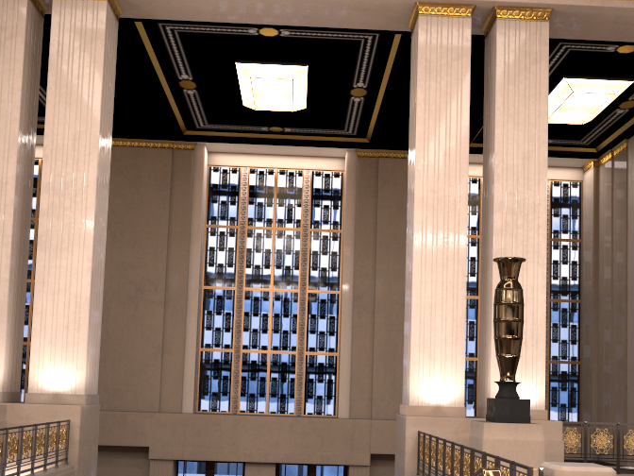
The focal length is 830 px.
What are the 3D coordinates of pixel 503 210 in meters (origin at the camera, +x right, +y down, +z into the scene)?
(2.41, -0.35, 10.80)

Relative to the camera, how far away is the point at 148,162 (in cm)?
1768

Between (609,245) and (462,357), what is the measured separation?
7850mm

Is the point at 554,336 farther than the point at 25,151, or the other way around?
the point at 554,336

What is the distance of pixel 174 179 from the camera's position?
1768cm

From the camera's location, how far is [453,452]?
25.5 feet

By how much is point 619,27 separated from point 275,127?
7.39 metres

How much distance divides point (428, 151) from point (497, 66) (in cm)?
147

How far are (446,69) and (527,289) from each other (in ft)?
10.0

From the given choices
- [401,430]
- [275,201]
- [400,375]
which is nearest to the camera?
[401,430]

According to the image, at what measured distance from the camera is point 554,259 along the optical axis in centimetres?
1820

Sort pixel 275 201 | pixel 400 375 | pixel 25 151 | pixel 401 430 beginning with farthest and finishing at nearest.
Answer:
pixel 275 201, pixel 400 375, pixel 25 151, pixel 401 430

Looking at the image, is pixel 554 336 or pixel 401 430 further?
pixel 554 336

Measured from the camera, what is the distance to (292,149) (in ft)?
59.2

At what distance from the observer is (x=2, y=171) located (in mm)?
10728

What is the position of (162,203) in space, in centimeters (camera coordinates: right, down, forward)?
(-322, -70, 1754)

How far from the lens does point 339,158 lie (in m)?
18.5

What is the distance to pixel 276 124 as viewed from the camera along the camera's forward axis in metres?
16.9

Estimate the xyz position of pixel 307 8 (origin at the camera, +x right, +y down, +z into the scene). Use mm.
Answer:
(-130, -3064, 11537)

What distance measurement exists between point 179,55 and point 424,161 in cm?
492

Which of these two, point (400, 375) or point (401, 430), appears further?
point (400, 375)

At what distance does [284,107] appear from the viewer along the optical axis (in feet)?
50.2

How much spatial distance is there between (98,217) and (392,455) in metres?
8.95
